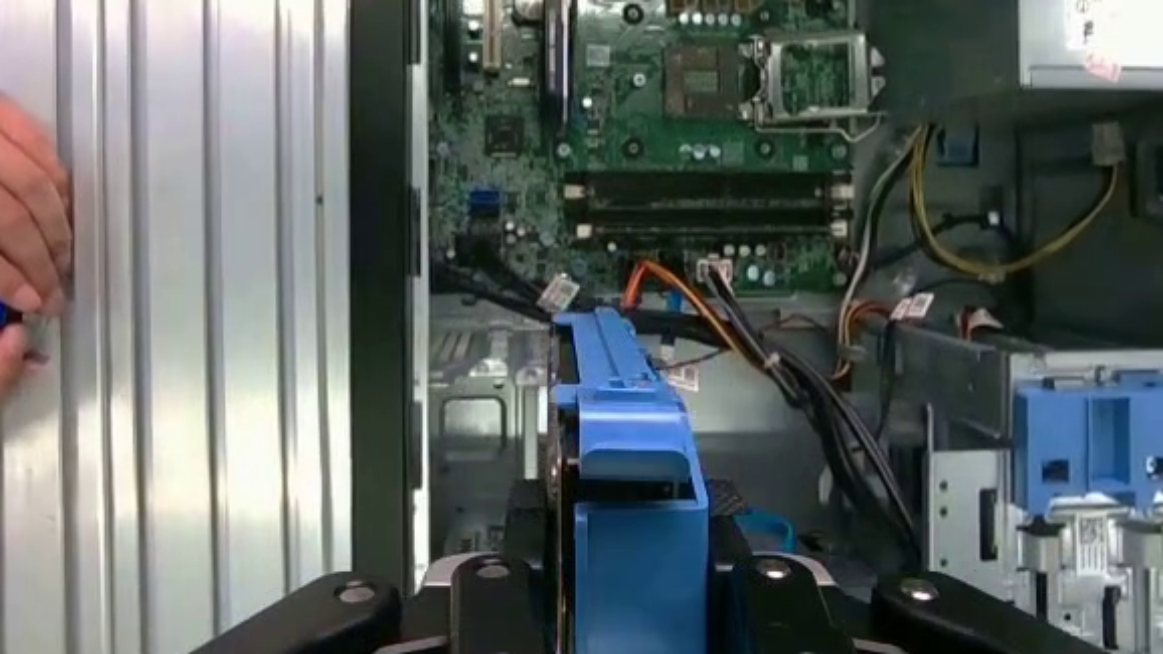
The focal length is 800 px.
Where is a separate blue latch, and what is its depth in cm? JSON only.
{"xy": [1127, 441], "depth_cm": 30.3}
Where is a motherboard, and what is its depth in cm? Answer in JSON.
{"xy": [658, 75], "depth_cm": 44.7}
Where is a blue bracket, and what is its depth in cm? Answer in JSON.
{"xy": [640, 542], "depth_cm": 12.6}
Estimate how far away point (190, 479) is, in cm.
44.3
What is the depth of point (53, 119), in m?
0.441
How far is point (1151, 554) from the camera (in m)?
0.310
